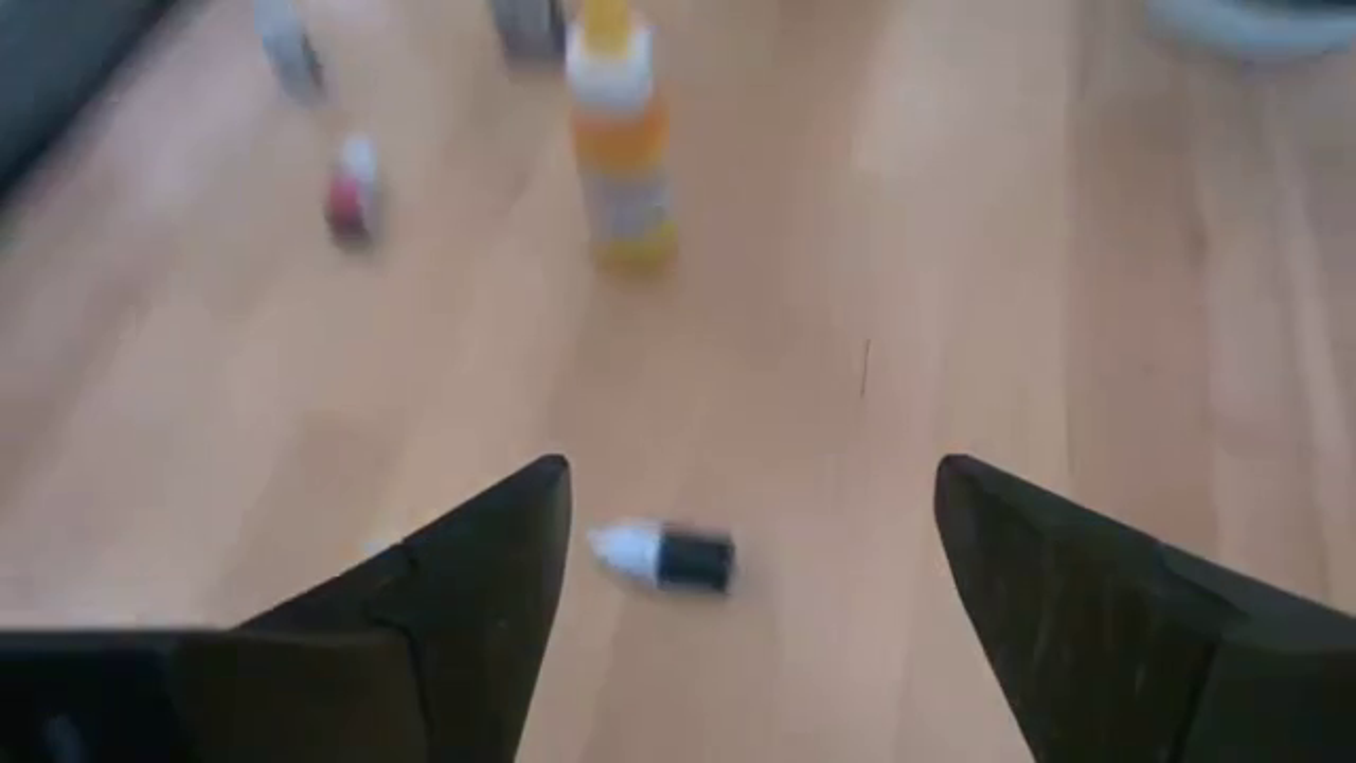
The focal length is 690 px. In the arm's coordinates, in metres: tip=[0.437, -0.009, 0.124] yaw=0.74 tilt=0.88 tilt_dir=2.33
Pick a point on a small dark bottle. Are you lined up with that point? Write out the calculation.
Small dark bottle: at (668, 556)
Where the gripper would land, going straight down: (719, 638)
Offset right in the picture ~ -0.017 m
Offset up in the picture ~ 0.022 m
Picture right, in the arm's axes = (cos(yaw), sin(yaw)) = (cos(0.74), sin(0.74)) = (0.738, 0.674)
Picture up, in the arm's axes = (-sin(yaw), cos(yaw)) = (-0.674, 0.738)
Move = offset right * picture right + offset up * picture up = -0.017 * (0.738, 0.674) + 0.022 * (-0.674, 0.738) = (-0.027, 0.005) m
Target = tip + move = (0.437, -0.009) + (-0.027, 0.005) = (0.410, -0.004) m
Distance to move = sqrt((-0.027)**2 + 0.005**2) = 0.027 m
Lined up (within 0.02 m)? 0.027 >= 0.02, so no
